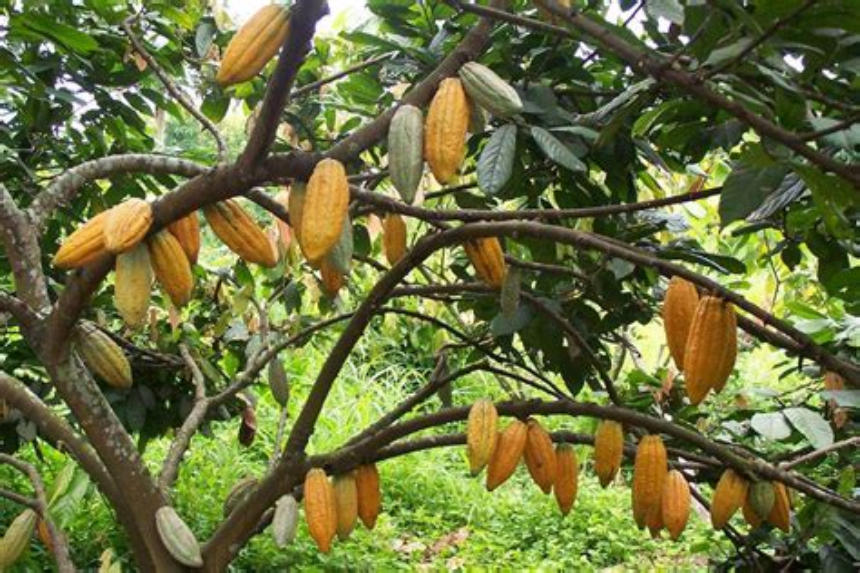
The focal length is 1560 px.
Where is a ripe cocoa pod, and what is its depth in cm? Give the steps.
Location: (447, 129)
Edges: (443, 184), (452, 78)
Apparent span = sqrt((452 - 443)**2 + (184 - 78)**2) = 106 px
True span ~ 18.3 cm
Distance from the camera = focal length * true span / apparent span = 1560 * 18.3 / 106 = 269.3 cm
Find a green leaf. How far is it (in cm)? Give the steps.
Location: (498, 160)
Edges: (487, 193), (508, 126)
Apparent span = sqrt((508 - 487)**2 + (193 - 126)**2) = 70 px
True span ~ 13.2 cm
Distance from the camera = focal length * true span / apparent span = 1560 * 13.2 / 70 = 294.2 cm
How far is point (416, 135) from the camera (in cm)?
268.8
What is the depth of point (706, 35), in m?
2.388
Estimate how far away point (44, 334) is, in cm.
315.3
